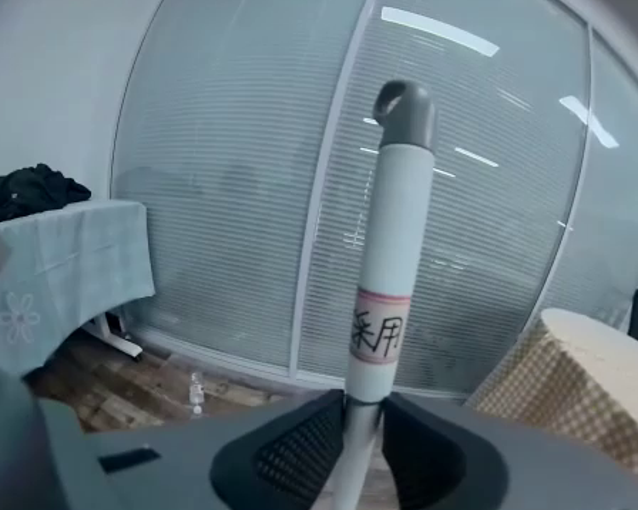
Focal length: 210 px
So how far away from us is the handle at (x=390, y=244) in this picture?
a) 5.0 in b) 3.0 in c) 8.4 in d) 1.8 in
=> b)
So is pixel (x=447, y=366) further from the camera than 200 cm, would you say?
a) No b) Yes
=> a)
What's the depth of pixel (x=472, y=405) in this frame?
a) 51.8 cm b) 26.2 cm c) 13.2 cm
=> a)
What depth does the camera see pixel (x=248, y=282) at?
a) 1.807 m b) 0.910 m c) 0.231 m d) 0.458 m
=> b)
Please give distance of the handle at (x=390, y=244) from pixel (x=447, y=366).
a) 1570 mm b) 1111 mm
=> b)
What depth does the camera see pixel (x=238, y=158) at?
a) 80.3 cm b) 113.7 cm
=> a)
